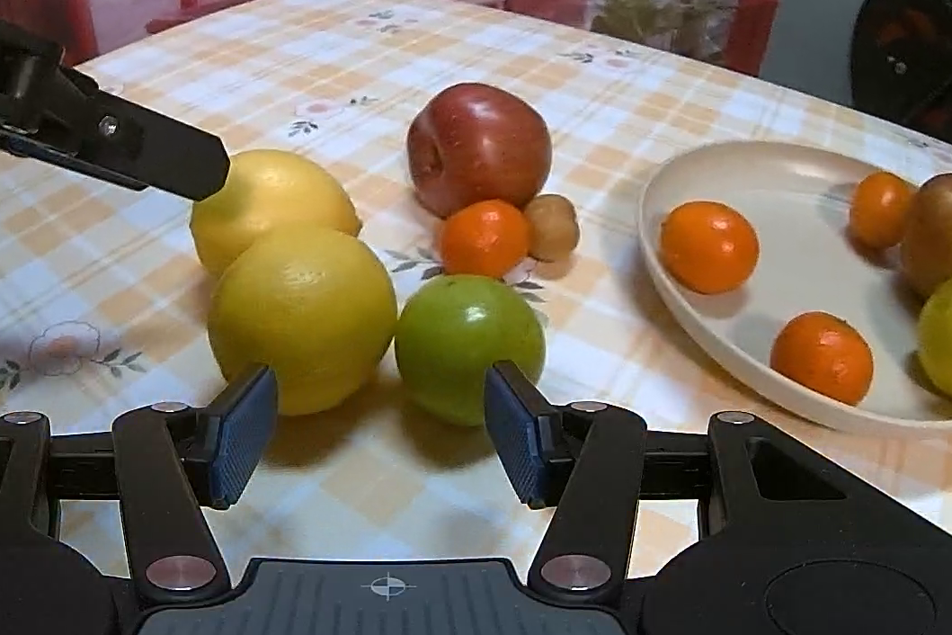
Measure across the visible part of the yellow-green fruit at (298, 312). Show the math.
True size ≈ 5.2 cm
Opposite edges: (229, 268), (377, 363)
Size in the image = √((377 - 229)² + (363 - 268)²) = 176 px
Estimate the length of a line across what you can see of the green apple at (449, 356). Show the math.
True size ≈ 4.3 cm
Opposite edges: (408, 391), (522, 298)
Size in the image = √((522 - 408)² + (391 - 298)²) = 147 px
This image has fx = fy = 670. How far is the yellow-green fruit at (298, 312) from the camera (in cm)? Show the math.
Distance from the camera = focal length × true size / size in the image = 670 × 5.2 / 176 = 19.8 cm
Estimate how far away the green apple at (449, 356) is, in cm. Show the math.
Distance from the camera = focal length × true size / size in the image = 670 × 4.3 / 147 = 19.6 cm
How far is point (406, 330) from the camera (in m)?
0.194
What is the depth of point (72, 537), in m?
0.169
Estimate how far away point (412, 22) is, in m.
0.558
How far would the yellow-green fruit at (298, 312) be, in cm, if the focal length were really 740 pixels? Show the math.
Distance from the camera = focal length × true size / size in the image = 740 × 5.2 / 176 = 21.9 cm
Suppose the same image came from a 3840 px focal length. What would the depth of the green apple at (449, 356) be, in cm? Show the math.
Distance from the camera = focal length × true size / size in the image = 3840 × 4.3 / 147 = 112.3 cm
